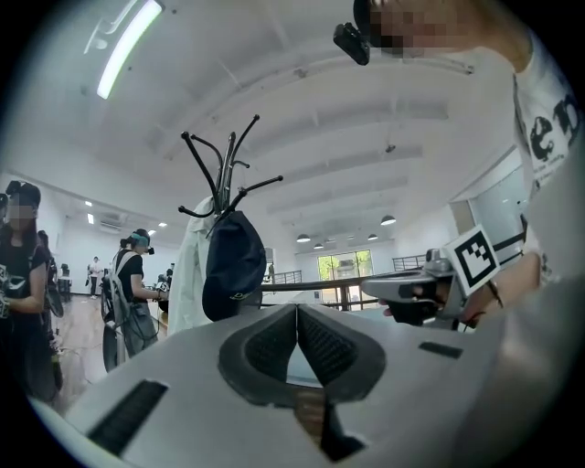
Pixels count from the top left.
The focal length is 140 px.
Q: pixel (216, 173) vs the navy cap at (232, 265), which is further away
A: Pixel (216, 173), by depth.
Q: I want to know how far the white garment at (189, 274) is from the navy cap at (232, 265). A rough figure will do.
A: Around 0.3 metres.
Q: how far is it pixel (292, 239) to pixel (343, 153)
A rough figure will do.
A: Looks like 4.2 metres.
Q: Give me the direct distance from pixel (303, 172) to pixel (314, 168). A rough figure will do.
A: Roughly 0.3 metres in a straight line.
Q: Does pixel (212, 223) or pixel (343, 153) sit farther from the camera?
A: My answer is pixel (343, 153).
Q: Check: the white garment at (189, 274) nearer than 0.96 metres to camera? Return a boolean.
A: true
